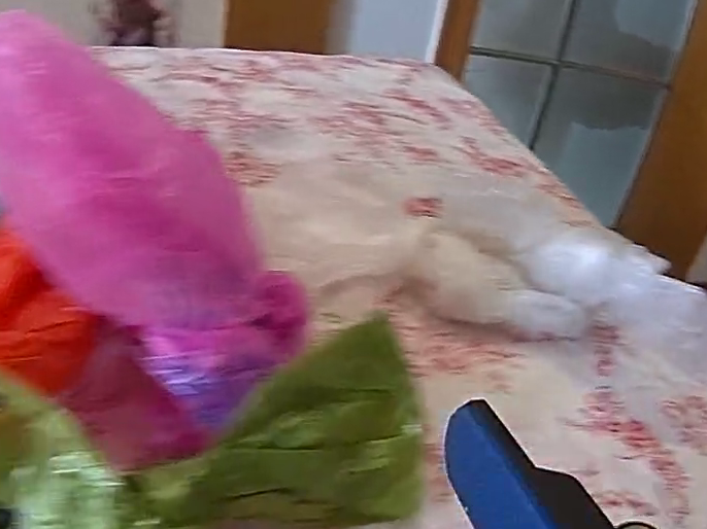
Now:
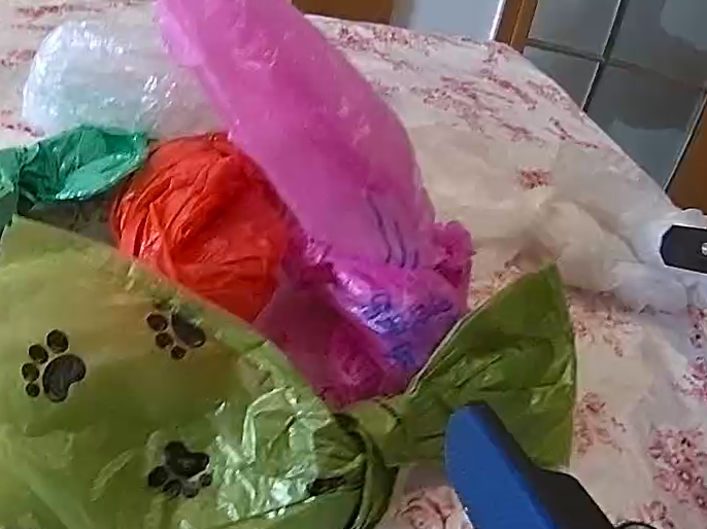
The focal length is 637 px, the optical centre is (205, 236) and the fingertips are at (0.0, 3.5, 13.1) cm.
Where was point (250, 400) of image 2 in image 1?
[46, 463]
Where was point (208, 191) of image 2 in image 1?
[26, 259]
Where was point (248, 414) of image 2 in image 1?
[44, 475]
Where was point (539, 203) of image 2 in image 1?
[416, 235]
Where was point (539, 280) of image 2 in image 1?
[367, 330]
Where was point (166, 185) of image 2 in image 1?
out of view
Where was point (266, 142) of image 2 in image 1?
[44, 216]
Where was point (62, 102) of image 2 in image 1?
out of view
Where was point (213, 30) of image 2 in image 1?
[4, 106]
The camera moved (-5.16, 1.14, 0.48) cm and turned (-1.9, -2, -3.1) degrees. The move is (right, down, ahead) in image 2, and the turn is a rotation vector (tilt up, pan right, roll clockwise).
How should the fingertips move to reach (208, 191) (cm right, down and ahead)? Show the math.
Match in image 1: (26, 259)
Lens distortion: small
Corrected for the turn = (26, 259) rotated by (1.9, 2, 3.1) degrees = (49, 229)
Shift in x = 49 - 208 = -159 px
Pixels from centre = 49 - 205 = -156 px
Depth = (focal length * move right - pixels from centre * move ahead) / shift = (637 * (-5.16) - (-156) * 0.48) / (-159) = (-3286.92 - (-74.88)) / (-159) = -3212.04 / (-159) = 20.2 cm
Right of the camera = (x - centre x) * depth / focal length = (208 - 205) * 20.2 / 637 = 0.1 cm
Down from the camera = (y - centre y) * depth / focal length = (191 - 236) * 20.2 / 637 = -1.4 cm
From the fingertips = (right, down, depth) - fingertips = (0.1, -1.4, 20.2) - (0.0, 3.5, 13.1) = (0.1, -4.9, 7.1) cm
Between the fingers? no
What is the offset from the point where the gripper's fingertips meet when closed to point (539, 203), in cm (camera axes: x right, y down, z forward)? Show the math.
Match in image 1: (416, 235)
Lens distortion: too large to triangulate
Estimated depth: about 26.5 cm
Right of the camera: about 15.4 cm
Down from the camera: about -1.6 cm
From the fingertips = (right, down, depth) - fingertips = (15.4, -1.6, 26.5) - (0.0, 3.5, 13.1) = (15.4, -5.1, 13.4) cm
Between the fingers? no
